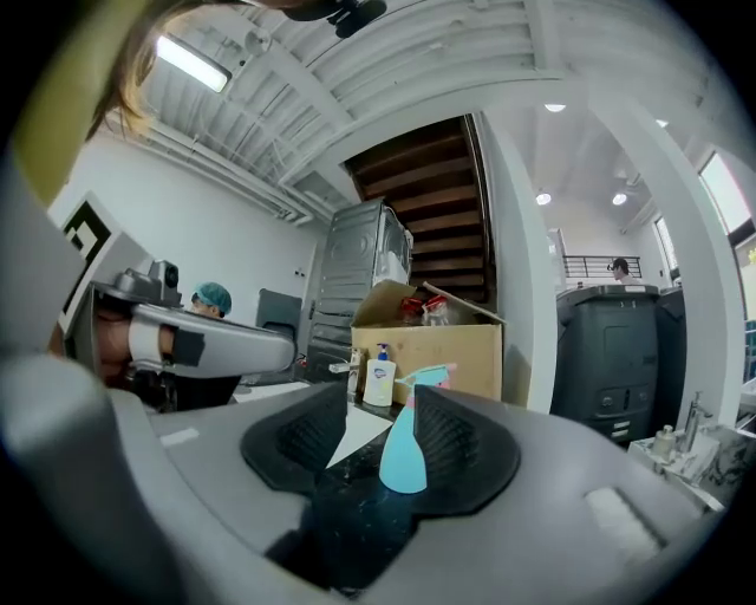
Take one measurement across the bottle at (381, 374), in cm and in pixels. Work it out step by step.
Real span ≈ 9.0 cm
Endpoints: (366, 373), (394, 376)
Apparent span = sqrt((394 - 366)^2 + (376 - 373)^2) = 28 px
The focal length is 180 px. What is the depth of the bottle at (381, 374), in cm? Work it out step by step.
Distance from the camera = focal length * real span / apparent span = 180 * 9.0 / 28 = 57.9 cm
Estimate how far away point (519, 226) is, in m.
0.697
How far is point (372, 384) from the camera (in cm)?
53.3
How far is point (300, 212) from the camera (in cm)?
233.8
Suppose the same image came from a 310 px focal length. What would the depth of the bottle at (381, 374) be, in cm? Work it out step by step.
Distance from the camera = focal length * real span / apparent span = 310 * 9.0 / 28 = 99.6 cm
